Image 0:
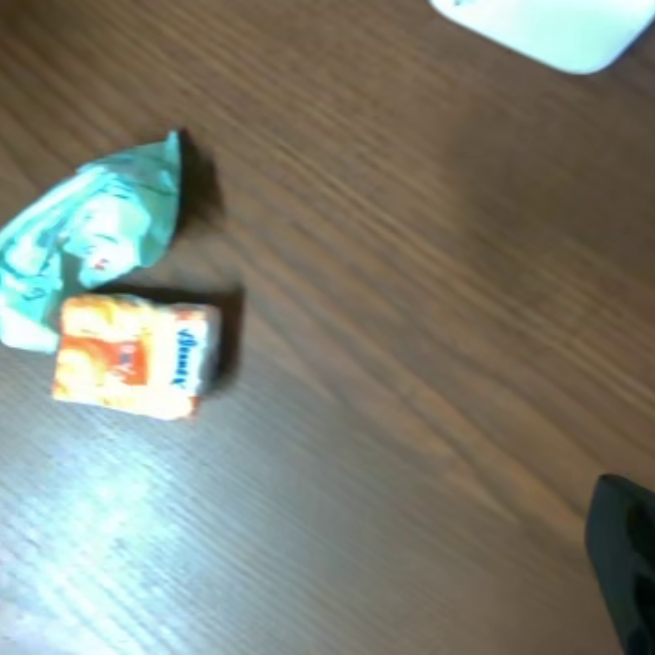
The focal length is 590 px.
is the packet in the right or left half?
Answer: left
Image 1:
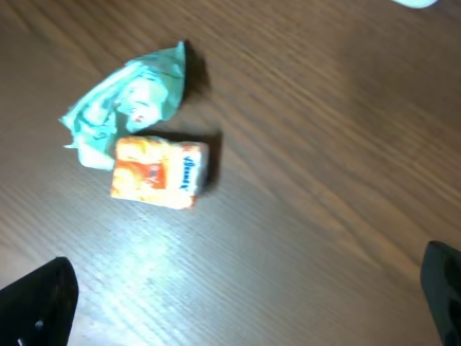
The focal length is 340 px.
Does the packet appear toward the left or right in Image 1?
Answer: left
